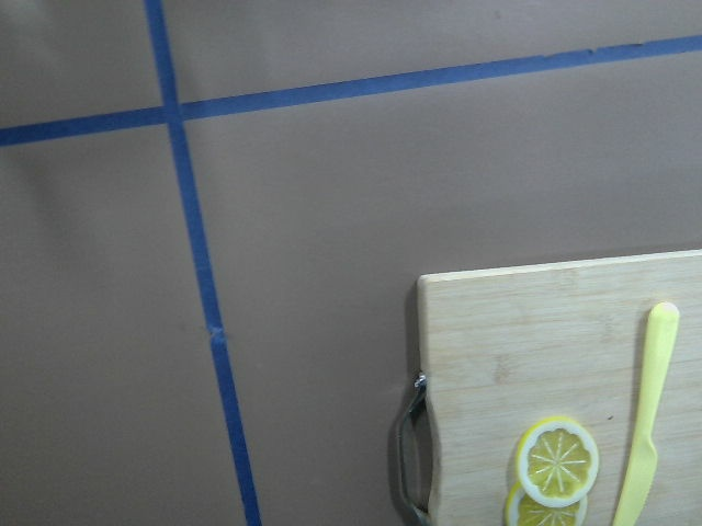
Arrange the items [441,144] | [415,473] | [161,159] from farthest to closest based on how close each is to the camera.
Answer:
[415,473] > [441,144] > [161,159]

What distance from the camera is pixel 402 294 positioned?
0.331m

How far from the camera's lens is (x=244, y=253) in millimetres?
314

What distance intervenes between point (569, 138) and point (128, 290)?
0.970ft

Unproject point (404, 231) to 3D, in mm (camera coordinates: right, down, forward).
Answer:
(34, -21, 326)

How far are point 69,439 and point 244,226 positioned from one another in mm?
170

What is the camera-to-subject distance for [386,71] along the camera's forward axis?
31.4cm

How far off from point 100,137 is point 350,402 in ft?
0.732

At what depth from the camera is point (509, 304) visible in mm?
324

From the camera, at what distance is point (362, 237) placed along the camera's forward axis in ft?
1.060

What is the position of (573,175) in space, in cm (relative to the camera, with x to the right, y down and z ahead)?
(14.7, -5.9, 33.6)

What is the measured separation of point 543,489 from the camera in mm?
332

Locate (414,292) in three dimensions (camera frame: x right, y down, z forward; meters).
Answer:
(0.041, 0.018, 0.332)

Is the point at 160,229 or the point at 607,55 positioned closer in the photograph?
the point at 160,229

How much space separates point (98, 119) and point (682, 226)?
0.384m

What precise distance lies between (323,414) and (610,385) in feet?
0.627

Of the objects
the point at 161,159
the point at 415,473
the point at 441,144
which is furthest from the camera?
the point at 415,473

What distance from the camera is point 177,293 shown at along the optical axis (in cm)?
31.2

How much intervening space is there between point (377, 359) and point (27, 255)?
0.221 metres

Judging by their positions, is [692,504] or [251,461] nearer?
[251,461]

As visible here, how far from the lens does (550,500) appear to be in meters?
0.332

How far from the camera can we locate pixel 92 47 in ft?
0.952

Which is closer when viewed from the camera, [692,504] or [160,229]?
[160,229]
